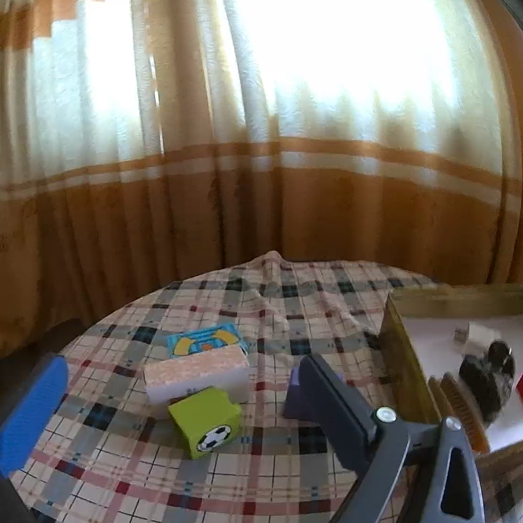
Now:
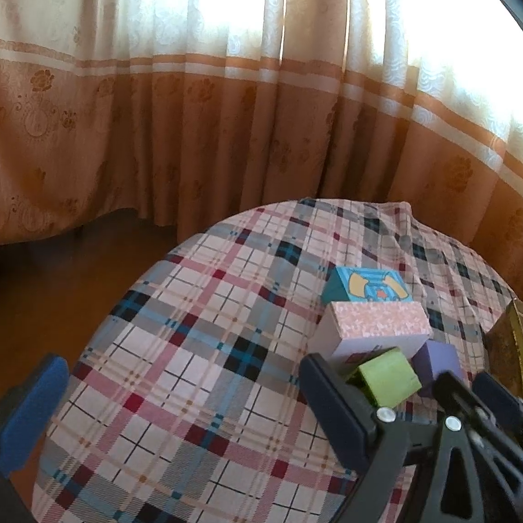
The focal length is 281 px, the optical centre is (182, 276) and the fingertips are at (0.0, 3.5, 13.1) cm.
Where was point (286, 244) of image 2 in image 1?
[143, 329]
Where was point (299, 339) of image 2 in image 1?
[144, 398]
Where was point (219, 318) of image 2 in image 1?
[82, 393]
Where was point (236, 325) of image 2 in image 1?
[94, 396]
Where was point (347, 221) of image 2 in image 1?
[208, 291]
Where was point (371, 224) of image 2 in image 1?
[234, 285]
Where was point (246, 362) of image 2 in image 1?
[99, 419]
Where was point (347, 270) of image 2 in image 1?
[177, 337]
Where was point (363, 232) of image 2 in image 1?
[223, 295]
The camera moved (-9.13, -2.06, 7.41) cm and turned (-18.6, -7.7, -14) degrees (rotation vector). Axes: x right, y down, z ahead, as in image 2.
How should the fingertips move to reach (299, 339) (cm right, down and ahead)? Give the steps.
Same point in image 1: (144, 398)
Lens distortion: too large to triangulate
Estimated depth: about 16.6 cm
Right of the camera: about 7.5 cm
Down from the camera: about 4.0 cm
Offset = (right, down, depth) - fingertips = (7.5, 4.0, 16.6) - (0.0, 3.5, 13.1) = (7.5, 0.5, 3.5) cm
Between the fingers? no
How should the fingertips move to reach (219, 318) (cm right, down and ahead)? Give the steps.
Same point in image 1: (82, 393)
Lens distortion: too large to triangulate
Estimated depth: about 17.3 cm
Right of the camera = (x - centre x) * depth / focal length = (219 - 182) * 17.3 / 281 = 2.3 cm
Down from the camera = (y - centre y) * depth / focal length = (318 - 276) * 17.3 / 281 = 2.6 cm
Offset = (right, down, depth) - fingertips = (2.3, 2.6, 17.3) - (0.0, 3.5, 13.1) = (2.3, -0.9, 4.2) cm
Between the fingers? no
